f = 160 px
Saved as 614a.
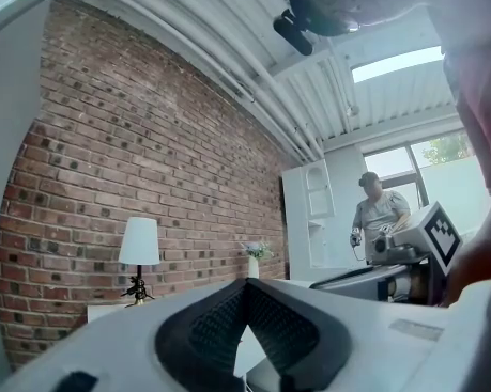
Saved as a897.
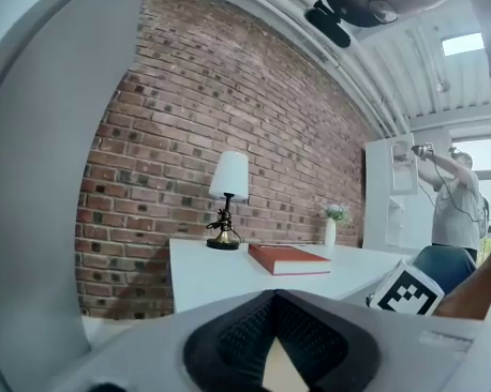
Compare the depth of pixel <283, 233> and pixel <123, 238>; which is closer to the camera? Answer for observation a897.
pixel <123, 238>
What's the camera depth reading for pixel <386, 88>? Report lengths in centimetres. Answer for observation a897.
124cm
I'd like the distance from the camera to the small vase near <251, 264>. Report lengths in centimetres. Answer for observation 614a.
109cm
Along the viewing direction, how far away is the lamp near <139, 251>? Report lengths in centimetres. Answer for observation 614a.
49cm
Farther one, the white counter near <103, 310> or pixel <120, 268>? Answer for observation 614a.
pixel <120, 268>
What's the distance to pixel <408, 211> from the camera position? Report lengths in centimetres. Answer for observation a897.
140cm
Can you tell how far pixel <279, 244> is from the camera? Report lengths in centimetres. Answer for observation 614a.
171cm
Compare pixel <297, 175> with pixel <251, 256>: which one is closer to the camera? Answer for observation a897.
pixel <251, 256>
